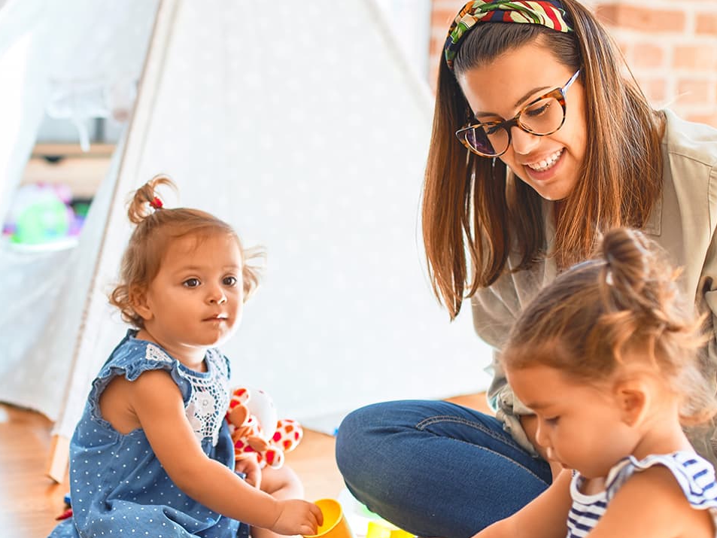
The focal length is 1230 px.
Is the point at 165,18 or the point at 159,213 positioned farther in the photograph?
the point at 165,18

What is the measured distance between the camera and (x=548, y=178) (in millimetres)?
1305

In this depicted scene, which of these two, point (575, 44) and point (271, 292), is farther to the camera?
point (271, 292)

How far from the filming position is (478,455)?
1.46 metres

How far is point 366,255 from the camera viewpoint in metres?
2.44

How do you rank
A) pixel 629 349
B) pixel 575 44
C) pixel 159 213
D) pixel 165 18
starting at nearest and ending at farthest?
pixel 629 349 < pixel 575 44 < pixel 159 213 < pixel 165 18

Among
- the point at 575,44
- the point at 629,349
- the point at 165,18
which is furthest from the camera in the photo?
the point at 165,18

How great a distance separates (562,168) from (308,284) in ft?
3.67

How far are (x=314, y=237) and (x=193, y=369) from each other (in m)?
0.86

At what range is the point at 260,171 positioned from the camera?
232 cm

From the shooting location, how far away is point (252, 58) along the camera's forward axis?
90.8 inches

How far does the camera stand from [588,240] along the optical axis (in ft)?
4.28

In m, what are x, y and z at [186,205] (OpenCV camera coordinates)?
(-0.32, -0.12, 2.27)

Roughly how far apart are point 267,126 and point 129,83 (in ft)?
0.89

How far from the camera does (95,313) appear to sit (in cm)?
202

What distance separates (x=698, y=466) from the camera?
3.37 ft

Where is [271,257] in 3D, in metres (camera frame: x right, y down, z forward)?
(-0.17, -0.02, 2.33)

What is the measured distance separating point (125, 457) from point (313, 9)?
1184 millimetres

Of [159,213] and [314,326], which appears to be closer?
[159,213]

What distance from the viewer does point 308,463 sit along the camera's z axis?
79.3 inches

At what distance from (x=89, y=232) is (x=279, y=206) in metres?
0.36

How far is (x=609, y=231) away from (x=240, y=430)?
2.47ft

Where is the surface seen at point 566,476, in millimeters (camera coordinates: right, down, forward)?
(192, 192, 1150)
